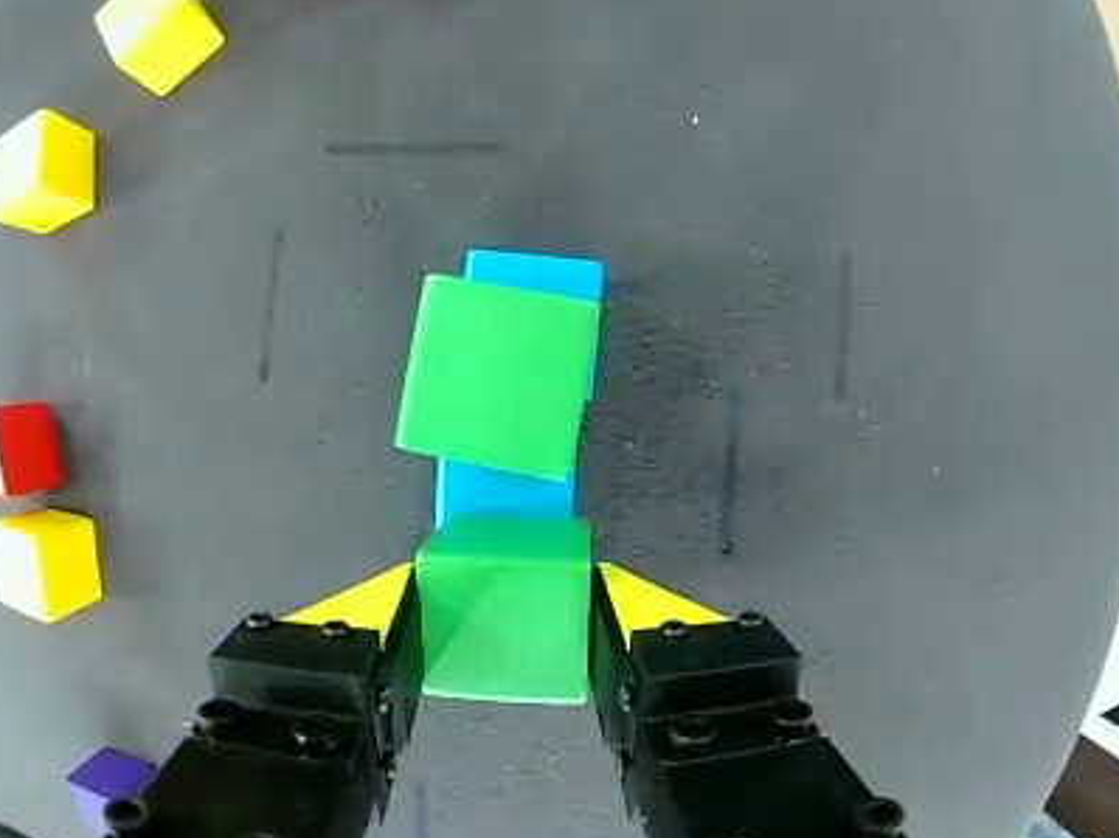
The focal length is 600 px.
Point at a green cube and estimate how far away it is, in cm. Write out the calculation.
Pixel: (499, 355)
Endpoints: (408, 361), (585, 393)
Apparent size = √((585 - 408)² + (393 - 361)²) = 180 px
Actual size ≈ 2.9 cm
Distance = focal length × actual size / apparent size = 600 × 2.9 / 180 = 9.7 cm
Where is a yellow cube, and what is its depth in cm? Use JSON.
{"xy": [156, 26], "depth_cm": 13.5}
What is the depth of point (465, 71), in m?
0.16
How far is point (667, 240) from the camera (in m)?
0.15
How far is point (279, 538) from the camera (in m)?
0.16
